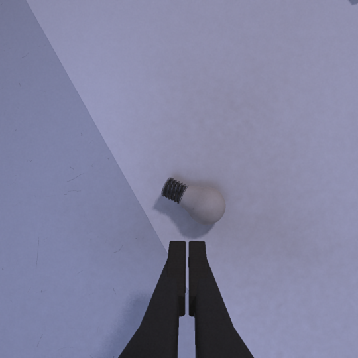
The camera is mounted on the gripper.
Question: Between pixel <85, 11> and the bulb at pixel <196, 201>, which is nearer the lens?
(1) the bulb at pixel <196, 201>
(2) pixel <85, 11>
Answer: (1) the bulb at pixel <196, 201>

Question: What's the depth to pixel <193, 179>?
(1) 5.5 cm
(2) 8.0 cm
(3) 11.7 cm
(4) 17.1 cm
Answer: (4) 17.1 cm

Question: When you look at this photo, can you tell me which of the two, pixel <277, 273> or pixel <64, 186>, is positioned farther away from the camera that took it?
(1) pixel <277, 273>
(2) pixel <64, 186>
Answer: (2) pixel <64, 186>

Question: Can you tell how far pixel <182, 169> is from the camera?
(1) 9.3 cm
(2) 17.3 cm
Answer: (2) 17.3 cm

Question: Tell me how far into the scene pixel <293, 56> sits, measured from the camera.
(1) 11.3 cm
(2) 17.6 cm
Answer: (2) 17.6 cm

